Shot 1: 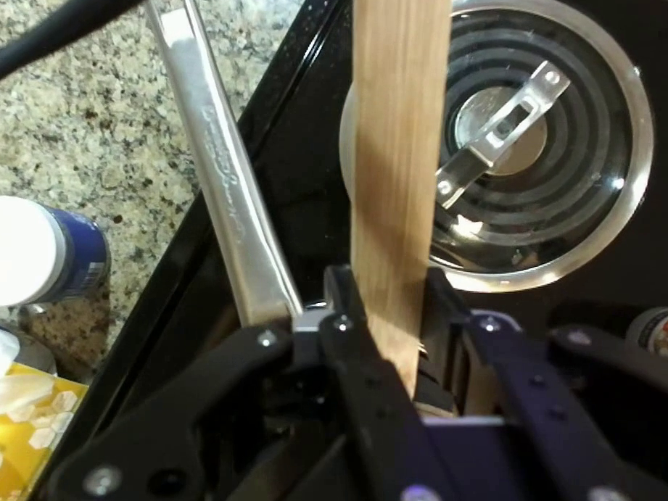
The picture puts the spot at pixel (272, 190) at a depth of thirty-three centimetres.
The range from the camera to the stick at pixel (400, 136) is fourteen centimetres.
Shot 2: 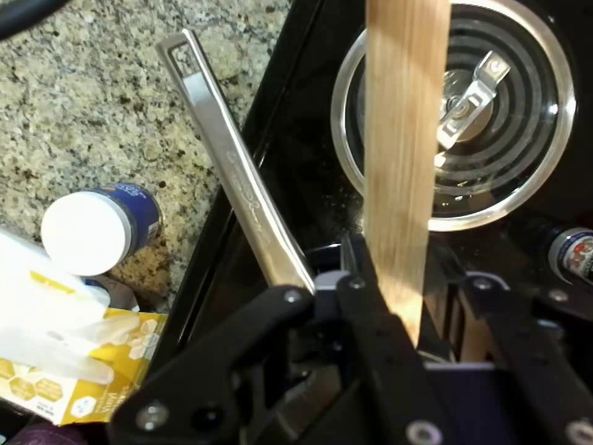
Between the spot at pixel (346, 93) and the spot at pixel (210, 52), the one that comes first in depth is the spot at pixel (346, 93).
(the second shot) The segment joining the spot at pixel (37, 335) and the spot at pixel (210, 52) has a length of twenty-nine centimetres.
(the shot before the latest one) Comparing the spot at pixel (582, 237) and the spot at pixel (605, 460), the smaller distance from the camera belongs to the spot at pixel (605, 460).
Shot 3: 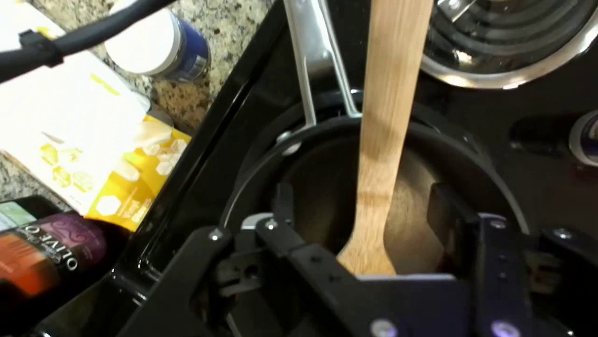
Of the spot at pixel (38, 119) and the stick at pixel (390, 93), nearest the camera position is the stick at pixel (390, 93).
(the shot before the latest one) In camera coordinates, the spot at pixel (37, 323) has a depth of forty centimetres.
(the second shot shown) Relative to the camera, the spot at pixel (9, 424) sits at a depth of forty-six centimetres.
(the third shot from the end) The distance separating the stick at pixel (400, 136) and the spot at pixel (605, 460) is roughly nine centimetres.
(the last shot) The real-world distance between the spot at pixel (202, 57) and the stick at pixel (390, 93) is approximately twenty-six centimetres.
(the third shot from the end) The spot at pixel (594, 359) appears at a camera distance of twelve centimetres.
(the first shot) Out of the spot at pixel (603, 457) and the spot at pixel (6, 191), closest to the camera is the spot at pixel (603, 457).
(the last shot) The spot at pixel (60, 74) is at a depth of thirty-four centimetres.
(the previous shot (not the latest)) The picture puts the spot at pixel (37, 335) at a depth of forty centimetres.
